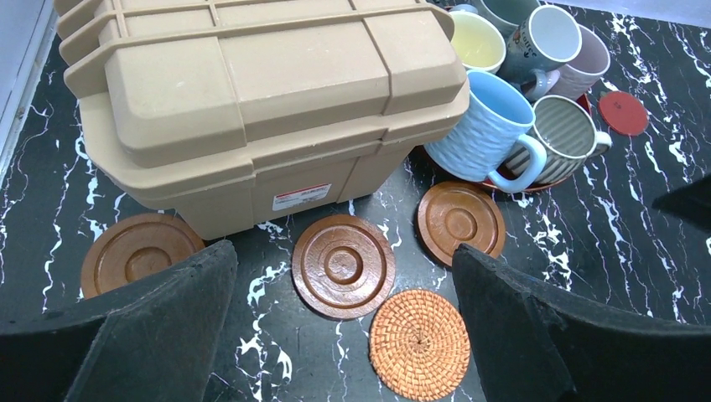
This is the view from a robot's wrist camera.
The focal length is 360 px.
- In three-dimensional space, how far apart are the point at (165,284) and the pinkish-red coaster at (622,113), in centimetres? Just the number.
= 68.0
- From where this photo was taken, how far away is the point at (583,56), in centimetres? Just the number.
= 47.3
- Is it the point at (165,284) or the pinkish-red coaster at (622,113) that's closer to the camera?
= point at (165,284)
